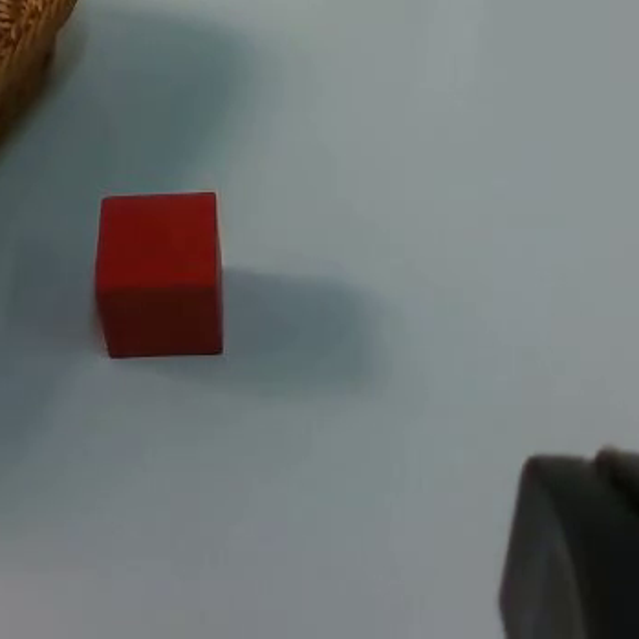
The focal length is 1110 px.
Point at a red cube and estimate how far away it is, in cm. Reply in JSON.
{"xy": [160, 301], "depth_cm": 44.4}
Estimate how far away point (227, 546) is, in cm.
41.8
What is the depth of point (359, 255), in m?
0.503
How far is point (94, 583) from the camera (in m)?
0.413
